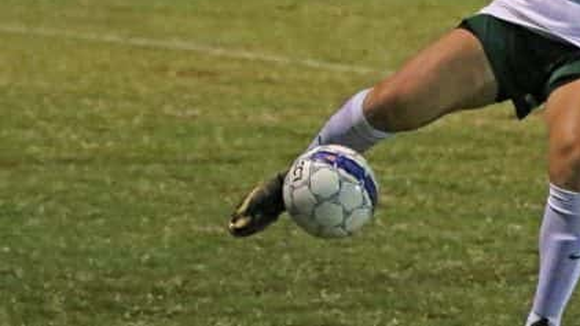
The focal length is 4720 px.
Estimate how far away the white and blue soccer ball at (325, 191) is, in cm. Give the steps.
Endpoints: (283, 191), (379, 191)
Physical size ≈ 30.6 cm
Size in pixels = 379 − 283 = 96 px
Distance = focal length × physical size ÷ size in pixels = 4720 × 30.6 ÷ 96 = 1504.5 cm
